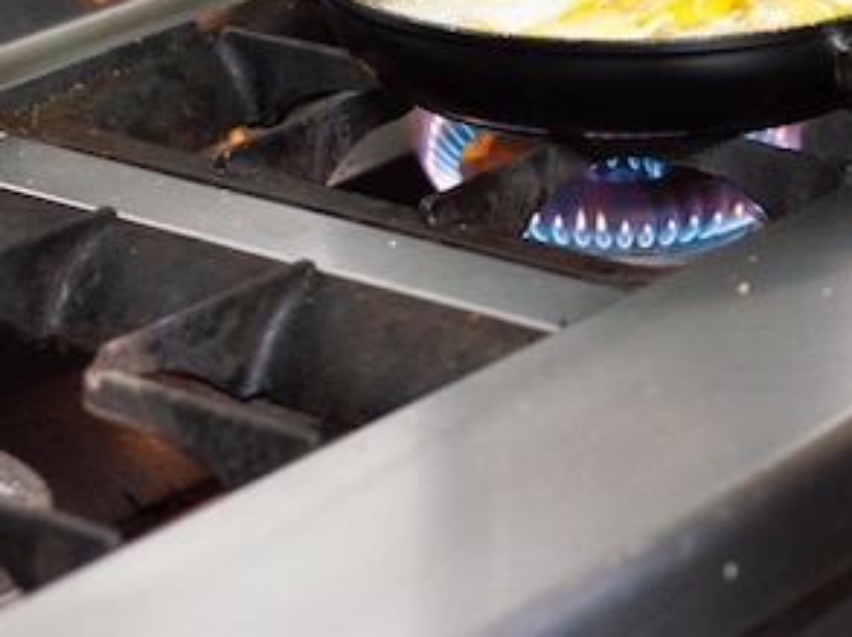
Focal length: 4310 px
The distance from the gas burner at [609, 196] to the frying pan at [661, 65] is 0.10m.
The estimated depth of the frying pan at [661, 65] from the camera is 1.76m.
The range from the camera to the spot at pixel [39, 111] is 1.83m.
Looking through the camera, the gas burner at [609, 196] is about 1.84m away.
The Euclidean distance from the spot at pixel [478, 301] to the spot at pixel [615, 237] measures 0.18m.
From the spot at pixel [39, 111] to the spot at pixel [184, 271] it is 0.19m.
